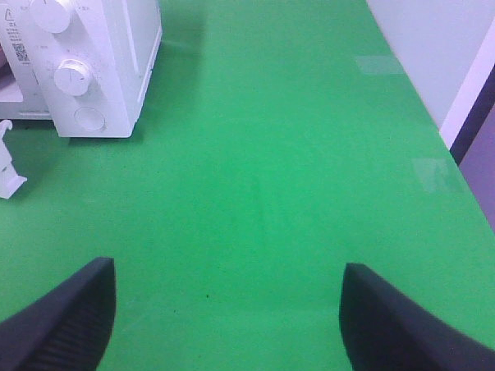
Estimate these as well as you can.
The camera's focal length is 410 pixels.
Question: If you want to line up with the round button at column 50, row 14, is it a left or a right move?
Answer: Left

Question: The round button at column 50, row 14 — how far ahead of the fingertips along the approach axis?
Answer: Approx. 324 millimetres

